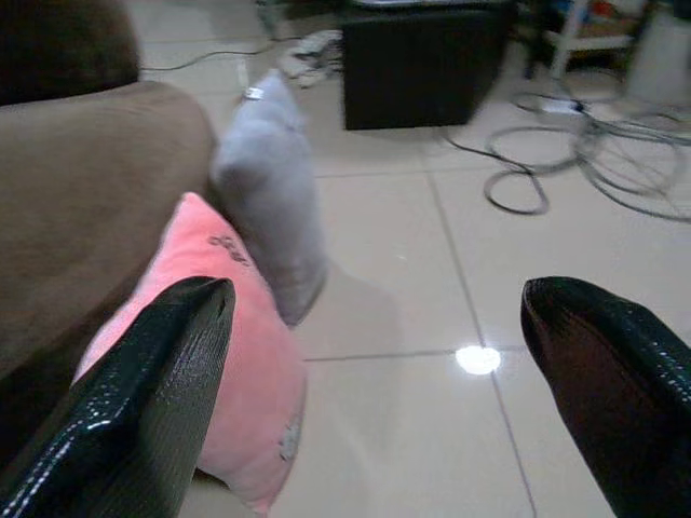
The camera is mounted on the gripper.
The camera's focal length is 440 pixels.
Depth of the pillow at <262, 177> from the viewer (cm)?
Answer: Its depth is about 59.7 cm.
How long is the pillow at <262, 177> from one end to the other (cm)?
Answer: Roughly 39.5 cm.
